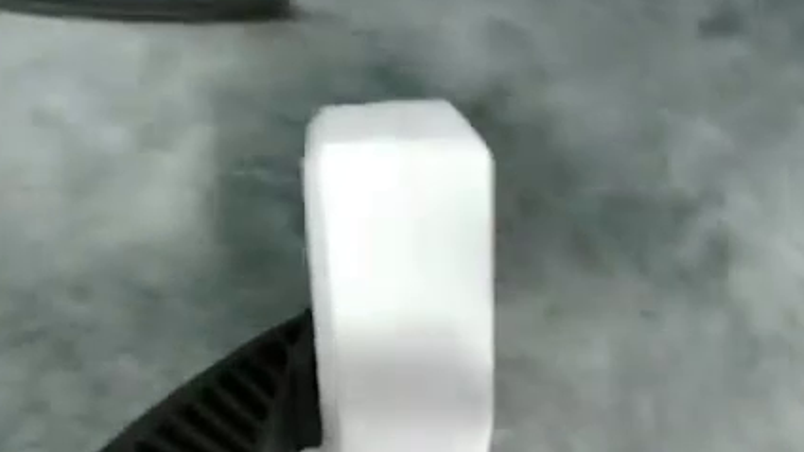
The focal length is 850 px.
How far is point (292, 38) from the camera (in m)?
0.116
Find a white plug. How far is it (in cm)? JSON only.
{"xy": [396, 171], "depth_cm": 9.6}
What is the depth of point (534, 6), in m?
0.113
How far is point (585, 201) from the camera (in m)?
0.120
